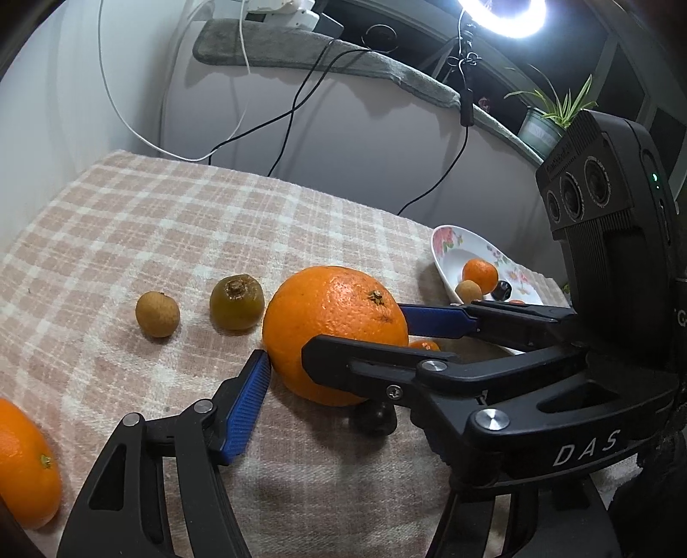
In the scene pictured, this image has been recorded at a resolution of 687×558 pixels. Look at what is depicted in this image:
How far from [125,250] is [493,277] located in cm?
32.5

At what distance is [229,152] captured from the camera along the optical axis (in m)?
0.391

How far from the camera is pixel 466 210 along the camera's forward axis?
49.4 cm

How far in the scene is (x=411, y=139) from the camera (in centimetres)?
39.0

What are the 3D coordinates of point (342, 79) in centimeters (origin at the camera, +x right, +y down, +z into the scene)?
(0.6, -31.6, 31.4)

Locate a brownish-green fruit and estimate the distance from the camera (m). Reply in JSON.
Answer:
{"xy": [237, 301], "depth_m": 0.132}

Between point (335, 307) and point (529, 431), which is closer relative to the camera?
point (529, 431)

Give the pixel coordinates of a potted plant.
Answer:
(545, 125)

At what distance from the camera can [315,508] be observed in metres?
0.091

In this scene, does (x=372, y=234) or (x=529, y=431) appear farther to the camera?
(x=372, y=234)

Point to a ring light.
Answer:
(502,16)

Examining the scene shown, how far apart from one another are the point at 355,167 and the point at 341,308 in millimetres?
387

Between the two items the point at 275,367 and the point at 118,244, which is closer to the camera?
the point at 275,367

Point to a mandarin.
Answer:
(25,463)

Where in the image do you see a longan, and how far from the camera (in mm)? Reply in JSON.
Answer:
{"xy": [157, 313], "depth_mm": 111}

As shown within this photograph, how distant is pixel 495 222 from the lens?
1.696ft

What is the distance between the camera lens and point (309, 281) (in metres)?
0.119

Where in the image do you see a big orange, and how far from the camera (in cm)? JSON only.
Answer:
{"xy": [335, 326], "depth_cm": 10.5}

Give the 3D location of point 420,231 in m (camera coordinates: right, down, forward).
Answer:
(0.103, -0.067, 0.316)

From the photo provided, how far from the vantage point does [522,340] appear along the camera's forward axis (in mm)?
110

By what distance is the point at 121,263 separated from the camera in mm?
137

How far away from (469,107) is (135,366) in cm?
50.6

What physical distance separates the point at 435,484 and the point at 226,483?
0.113 m
